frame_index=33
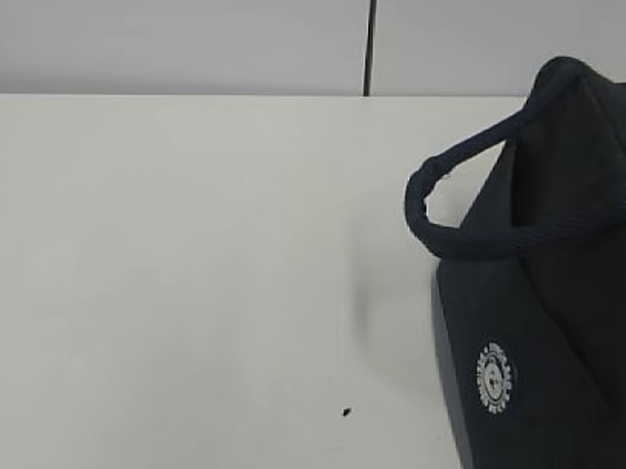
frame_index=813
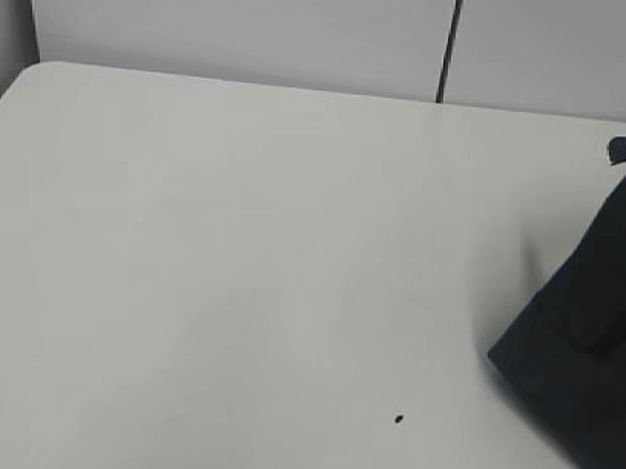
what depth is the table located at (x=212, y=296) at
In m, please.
0.476 meters

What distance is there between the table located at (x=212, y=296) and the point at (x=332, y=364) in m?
0.088 meters

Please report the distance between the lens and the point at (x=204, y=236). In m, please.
0.512 meters

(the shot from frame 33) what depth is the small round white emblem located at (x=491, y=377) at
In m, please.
0.388 meters

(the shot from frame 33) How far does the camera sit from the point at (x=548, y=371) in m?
0.348 meters

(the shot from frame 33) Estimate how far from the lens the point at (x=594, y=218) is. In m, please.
0.324 meters

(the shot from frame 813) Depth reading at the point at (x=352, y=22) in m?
0.630 meters

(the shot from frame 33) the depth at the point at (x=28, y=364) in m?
0.441 meters

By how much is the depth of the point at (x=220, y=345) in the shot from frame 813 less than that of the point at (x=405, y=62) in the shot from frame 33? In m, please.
0.211 meters

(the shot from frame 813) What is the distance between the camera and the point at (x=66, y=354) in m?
0.438 meters

